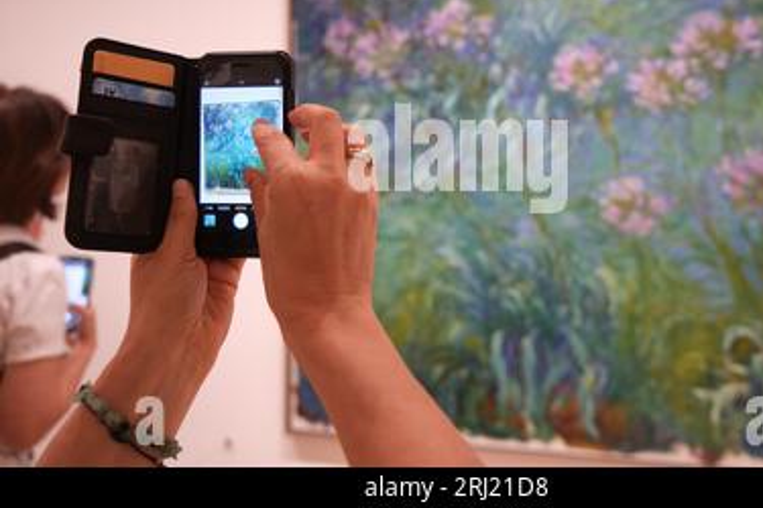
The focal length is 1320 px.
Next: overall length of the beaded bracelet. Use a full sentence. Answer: The actual length of the beaded bracelet is close to 76 millimetres.
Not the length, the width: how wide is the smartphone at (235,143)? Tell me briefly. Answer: Width-wise, the smartphone at (235,143) comes in at 63 millimetres.
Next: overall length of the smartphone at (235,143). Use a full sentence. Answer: The object referred to as the smartphone at (235,143) is roughly 143 millimetres long.
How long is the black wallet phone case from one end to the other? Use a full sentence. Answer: The length of the black wallet phone case is about 136 millimetres.
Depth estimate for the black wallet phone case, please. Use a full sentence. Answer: The camera depth at the black wallet phone case is 886 millimetres.
